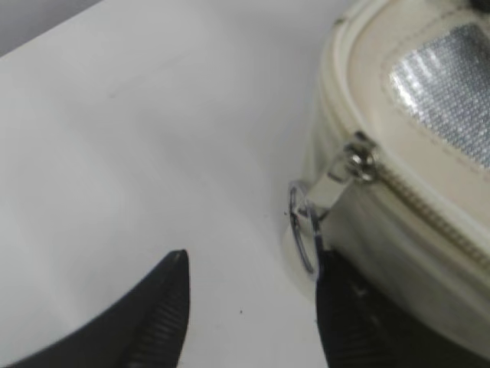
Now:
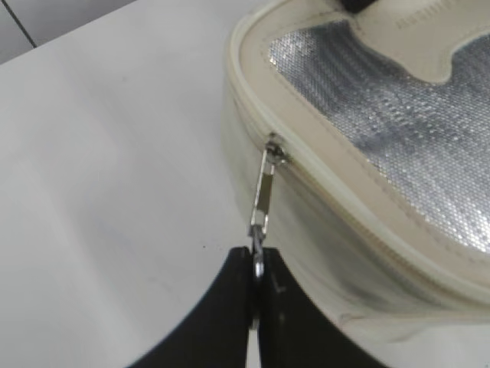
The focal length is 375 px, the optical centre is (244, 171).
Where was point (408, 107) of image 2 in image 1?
out of view
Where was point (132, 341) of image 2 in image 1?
out of view
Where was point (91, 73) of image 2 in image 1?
[69, 92]
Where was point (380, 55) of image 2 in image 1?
out of view
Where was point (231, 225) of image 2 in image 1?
[273, 272]
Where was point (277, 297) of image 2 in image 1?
on the gripper
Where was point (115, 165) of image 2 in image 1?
[118, 209]
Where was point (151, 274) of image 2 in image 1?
hidden
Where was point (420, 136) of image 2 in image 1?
out of view
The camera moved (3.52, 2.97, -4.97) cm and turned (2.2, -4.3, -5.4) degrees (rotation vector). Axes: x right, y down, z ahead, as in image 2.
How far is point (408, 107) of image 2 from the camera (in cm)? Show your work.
Same point in image 1: out of view, so can't triangulate
Depth: about 13.1 cm
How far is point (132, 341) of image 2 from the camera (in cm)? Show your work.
Same point in image 1: out of view, so can't triangulate
Depth: about 22.5 cm
